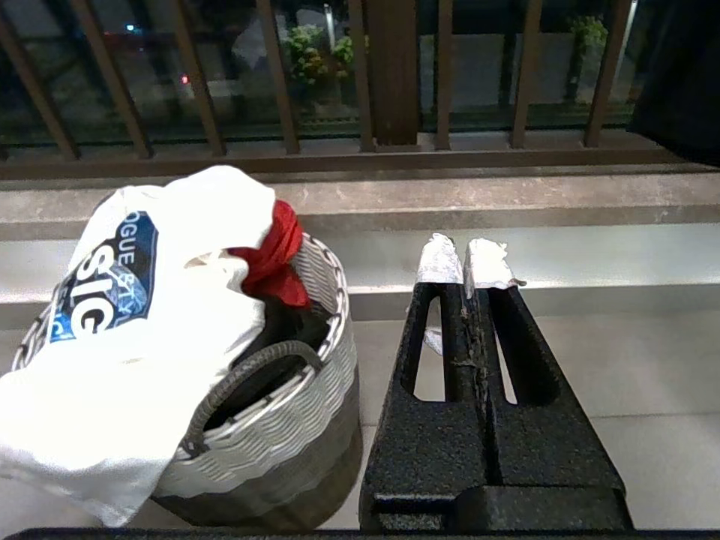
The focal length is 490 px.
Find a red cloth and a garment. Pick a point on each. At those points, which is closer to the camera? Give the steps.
Red cloth: pixel (272, 278), depth ≈ 62.5 cm
Garment: pixel (79, 424), depth ≈ 43.3 cm
Depths: 43.3 < 62.5
Closer: garment
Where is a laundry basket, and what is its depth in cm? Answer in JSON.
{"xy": [262, 471], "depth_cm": 50.3}
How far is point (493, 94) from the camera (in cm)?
79.8
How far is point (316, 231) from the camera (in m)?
0.826
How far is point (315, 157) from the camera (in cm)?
83.0
